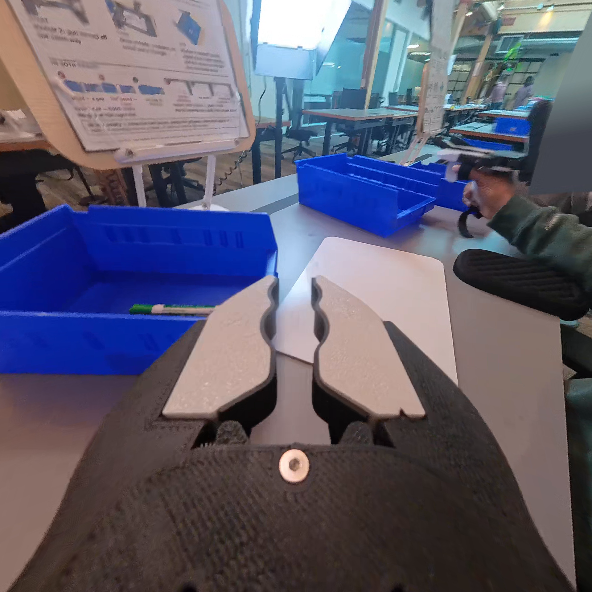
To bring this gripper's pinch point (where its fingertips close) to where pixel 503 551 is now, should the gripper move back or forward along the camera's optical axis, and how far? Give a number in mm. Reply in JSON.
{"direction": "back", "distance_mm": 104}

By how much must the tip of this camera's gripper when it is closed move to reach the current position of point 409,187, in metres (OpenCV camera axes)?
(0.296, -0.274, 0.500)

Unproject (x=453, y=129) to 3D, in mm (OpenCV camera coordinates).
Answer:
(1418, -1499, 2242)

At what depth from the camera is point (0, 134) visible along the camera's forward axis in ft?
3.617

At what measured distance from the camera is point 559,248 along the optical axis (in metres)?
0.411

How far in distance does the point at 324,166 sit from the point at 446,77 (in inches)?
35.76

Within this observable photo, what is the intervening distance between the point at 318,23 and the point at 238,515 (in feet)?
3.161

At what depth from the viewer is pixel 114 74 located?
33.0 cm

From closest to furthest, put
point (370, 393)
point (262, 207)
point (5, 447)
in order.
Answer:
point (370, 393)
point (5, 447)
point (262, 207)

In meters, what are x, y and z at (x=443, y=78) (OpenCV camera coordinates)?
(0.627, -0.923, 1.054)

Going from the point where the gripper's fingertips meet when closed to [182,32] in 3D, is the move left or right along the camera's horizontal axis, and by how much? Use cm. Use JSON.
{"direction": "left", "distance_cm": 17.2}

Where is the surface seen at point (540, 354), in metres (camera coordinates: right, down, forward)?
(0.310, 0.074, 0.314)

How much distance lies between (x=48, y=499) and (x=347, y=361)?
0.258 meters

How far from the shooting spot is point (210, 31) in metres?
0.409

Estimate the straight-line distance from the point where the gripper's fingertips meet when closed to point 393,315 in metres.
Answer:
0.254

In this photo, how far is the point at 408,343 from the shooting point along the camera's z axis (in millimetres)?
86

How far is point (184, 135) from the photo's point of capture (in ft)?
1.329

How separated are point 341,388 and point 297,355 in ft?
0.743

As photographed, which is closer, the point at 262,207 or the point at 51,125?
the point at 51,125

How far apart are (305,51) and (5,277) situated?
2.956 feet

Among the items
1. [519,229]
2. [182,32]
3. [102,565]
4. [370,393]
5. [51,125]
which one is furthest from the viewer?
[519,229]

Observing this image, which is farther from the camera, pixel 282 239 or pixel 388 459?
pixel 282 239

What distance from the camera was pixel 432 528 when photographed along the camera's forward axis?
0.042m

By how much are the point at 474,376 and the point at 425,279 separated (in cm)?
18.7

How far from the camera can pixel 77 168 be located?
2168 mm

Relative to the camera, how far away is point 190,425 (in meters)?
0.061

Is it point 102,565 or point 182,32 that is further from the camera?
point 182,32
